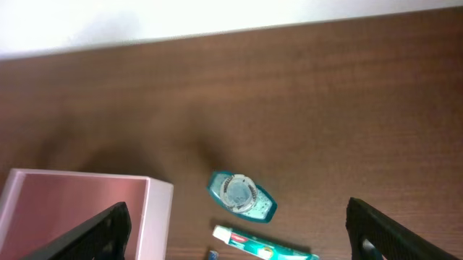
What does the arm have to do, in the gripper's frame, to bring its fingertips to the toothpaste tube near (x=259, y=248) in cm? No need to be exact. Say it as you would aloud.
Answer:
Four centimetres to the right, then twenty-one centimetres down, then fifteen centimetres forward
